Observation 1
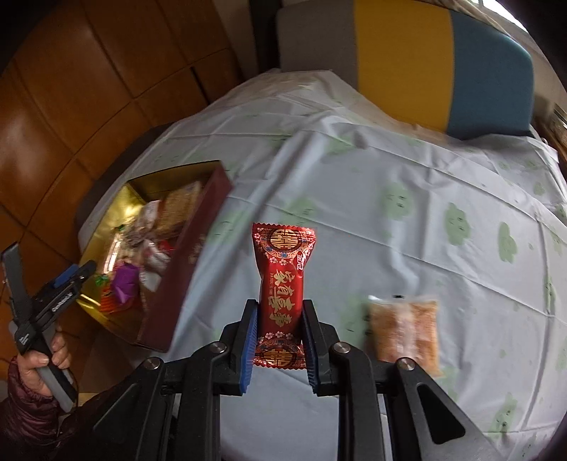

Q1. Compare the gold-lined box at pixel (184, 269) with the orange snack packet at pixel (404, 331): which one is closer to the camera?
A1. The orange snack packet sits closer.

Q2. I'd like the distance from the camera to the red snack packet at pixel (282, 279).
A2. Approximately 11.3 cm.

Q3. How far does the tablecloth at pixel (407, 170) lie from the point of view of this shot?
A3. Depth: 27.0 cm.

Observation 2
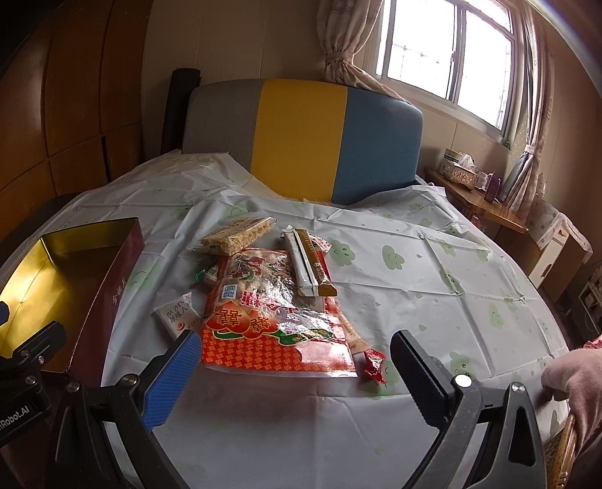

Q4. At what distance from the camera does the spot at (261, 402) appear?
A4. Somewhere near 18.2 cm.

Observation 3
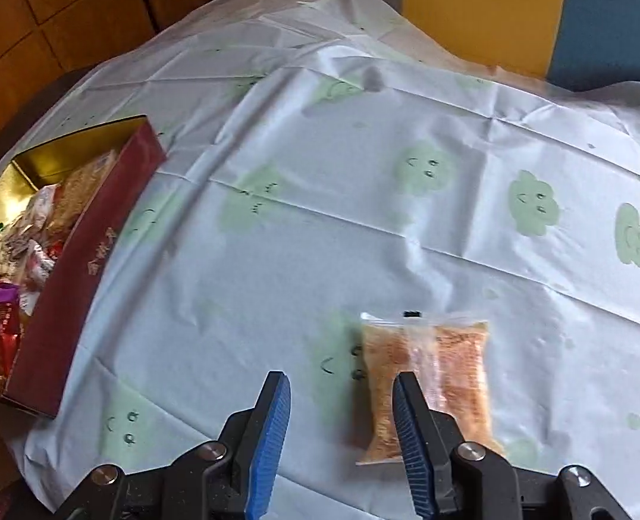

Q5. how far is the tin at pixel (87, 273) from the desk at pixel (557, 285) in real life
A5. 34.2 cm

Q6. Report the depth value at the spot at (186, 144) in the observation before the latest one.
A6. The camera is 92.8 cm from the spot at (186, 144) in the observation before the latest one.

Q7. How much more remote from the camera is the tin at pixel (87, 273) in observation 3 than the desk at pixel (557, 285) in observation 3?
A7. 3.2 cm more distance.

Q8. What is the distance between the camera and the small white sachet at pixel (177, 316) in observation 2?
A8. The camera is 22.4 cm from the small white sachet at pixel (177, 316) in observation 2.

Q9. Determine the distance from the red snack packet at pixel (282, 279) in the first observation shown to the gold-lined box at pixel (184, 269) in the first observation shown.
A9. Looks like 17.4 cm.

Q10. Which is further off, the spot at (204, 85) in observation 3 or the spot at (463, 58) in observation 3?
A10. The spot at (463, 58) in observation 3 is deeper.

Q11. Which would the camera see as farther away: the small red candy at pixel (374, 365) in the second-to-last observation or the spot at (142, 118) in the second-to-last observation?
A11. Looks like the spot at (142, 118) in the second-to-last observation.

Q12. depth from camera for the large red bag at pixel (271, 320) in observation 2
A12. It's roughly 21.2 cm from the lens.

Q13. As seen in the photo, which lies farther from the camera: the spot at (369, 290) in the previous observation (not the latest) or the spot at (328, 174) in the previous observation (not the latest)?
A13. My answer is the spot at (328, 174) in the previous observation (not the latest).

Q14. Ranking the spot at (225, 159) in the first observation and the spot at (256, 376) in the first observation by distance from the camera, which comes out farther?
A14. The farther one is the spot at (225, 159) in the first observation.

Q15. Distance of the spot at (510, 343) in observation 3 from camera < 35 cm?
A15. Yes.

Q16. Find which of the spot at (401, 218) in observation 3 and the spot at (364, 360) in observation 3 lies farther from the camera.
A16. It would be the spot at (401, 218) in observation 3.

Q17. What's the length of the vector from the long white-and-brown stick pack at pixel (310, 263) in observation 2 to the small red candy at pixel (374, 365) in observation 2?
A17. They're about 14.4 cm apart.

